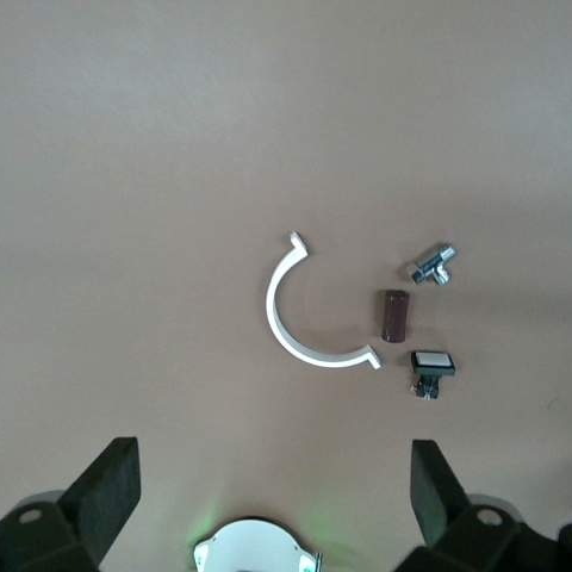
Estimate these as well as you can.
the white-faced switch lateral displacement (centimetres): 16.7 to the right
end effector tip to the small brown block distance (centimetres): 41.4
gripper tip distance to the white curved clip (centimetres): 42.2
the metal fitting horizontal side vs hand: right
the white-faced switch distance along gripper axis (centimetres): 40.1
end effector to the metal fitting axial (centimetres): 38.4
